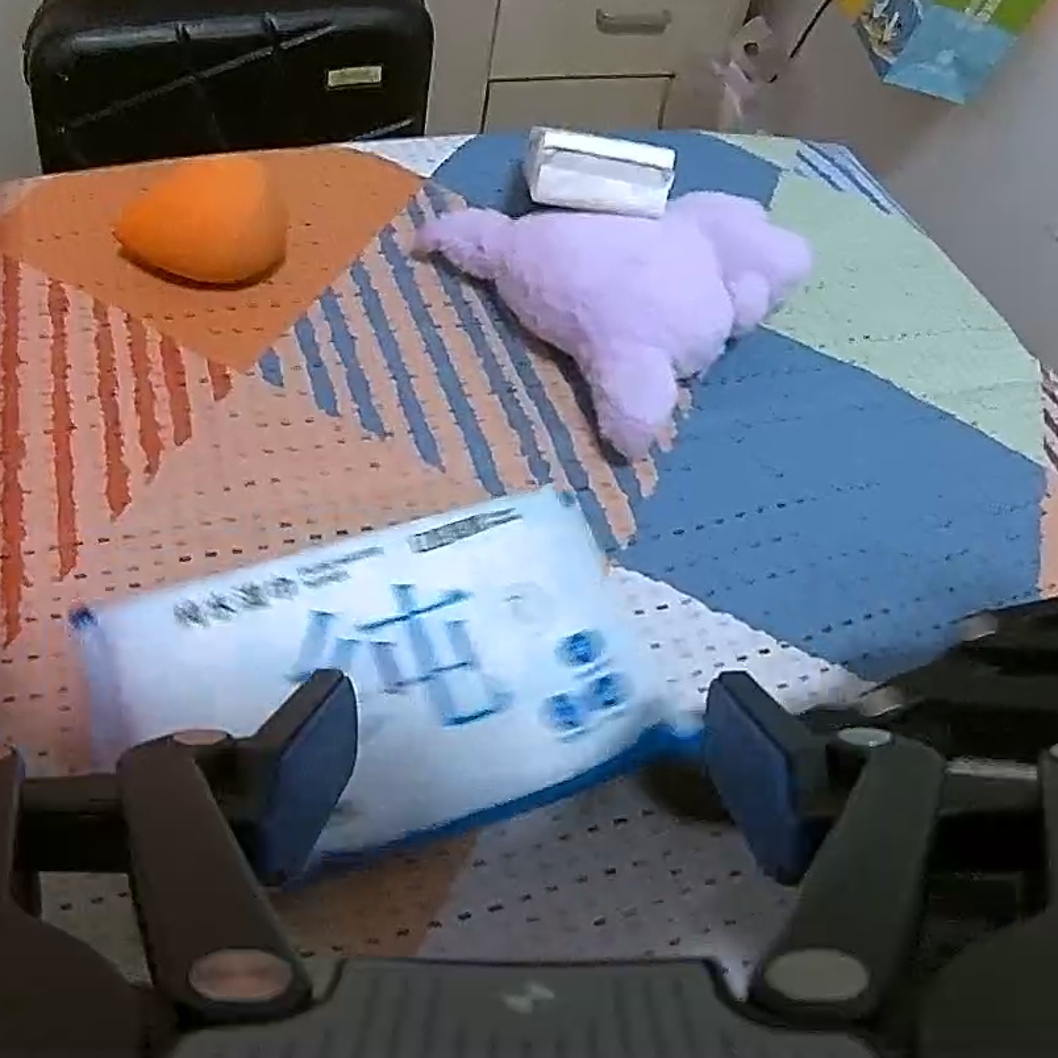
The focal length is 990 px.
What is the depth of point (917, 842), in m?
0.078
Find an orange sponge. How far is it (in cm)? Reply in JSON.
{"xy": [203, 224], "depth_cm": 27.9}
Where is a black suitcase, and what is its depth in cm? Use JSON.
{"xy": [236, 53], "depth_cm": 73.6}
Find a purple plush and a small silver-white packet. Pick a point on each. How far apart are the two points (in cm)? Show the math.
Purple plush: pixel (630, 296), depth ≈ 27.8 cm
Small silver-white packet: pixel (598, 171), depth ≈ 28.7 cm
Difference across the image ≈ 4.1 cm
Depth difference = 28.7 - 27.8 = 0.9 cm
Straight-line distance = √(difference across the image² + depth difference²) = √(4.1² + 0.9²) = 4.2 cm
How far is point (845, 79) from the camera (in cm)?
102.8
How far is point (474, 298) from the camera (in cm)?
31.7
